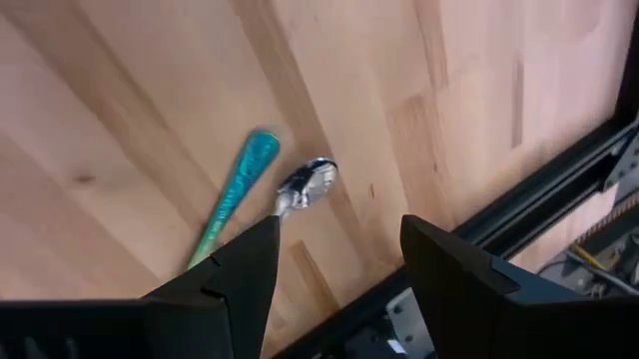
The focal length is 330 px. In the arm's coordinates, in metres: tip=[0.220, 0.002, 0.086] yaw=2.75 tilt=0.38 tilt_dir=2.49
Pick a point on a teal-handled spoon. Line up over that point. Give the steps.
Teal-handled spoon: pixel (261, 150)
Where the gripper would land: (277, 144)
Offset right in the picture ≈ -0.010 m
Offset up in the picture ≈ -0.002 m
Picture right, in the arm's axes = (cos(yaw), sin(yaw)) = (cos(2.75), sin(2.75)) = (-0.924, 0.382)
Picture up, in the arm's axes = (-sin(yaw), cos(yaw)) = (-0.382, -0.924)
Move = offset right · picture right + offset up · picture up = -0.010 · (-0.924, 0.382) + (-0.002) · (-0.382, -0.924) = (0.010, -0.002) m
Goal = tip + move = (0.220, 0.002) + (0.010, -0.002) = (0.230, 0.000) m
Length of the move = √(0.010² + (-0.002)²) = 0.010 m
Lined up to begin with (within 0.02 m)? 0.010 < 0.02, so yes
